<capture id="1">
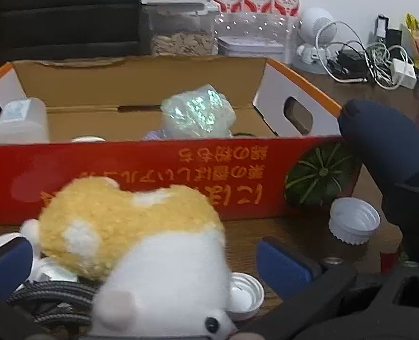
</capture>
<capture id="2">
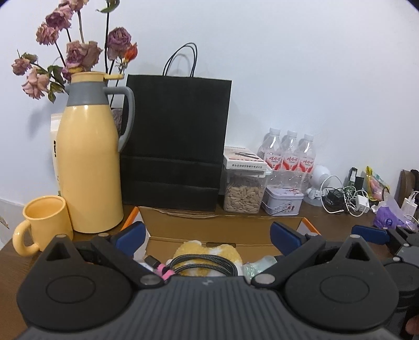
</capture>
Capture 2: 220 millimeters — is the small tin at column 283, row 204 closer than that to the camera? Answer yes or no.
no

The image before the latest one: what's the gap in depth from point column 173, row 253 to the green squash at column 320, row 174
109 millimeters

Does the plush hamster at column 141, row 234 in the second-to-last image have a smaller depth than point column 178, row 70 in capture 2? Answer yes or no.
yes

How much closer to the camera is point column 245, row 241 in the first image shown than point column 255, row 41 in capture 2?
235 millimeters

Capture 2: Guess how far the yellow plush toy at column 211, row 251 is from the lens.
268 millimeters

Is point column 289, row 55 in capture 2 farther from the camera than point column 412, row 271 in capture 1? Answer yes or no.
yes

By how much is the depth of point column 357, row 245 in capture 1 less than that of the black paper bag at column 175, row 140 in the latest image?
202 millimeters

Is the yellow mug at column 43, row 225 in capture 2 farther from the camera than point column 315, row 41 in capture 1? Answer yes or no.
no

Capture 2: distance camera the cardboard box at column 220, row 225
354 millimeters

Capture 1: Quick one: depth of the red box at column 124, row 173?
220 millimeters

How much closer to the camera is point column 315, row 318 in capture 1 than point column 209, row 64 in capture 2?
422 millimeters

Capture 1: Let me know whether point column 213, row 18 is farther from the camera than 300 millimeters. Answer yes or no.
yes

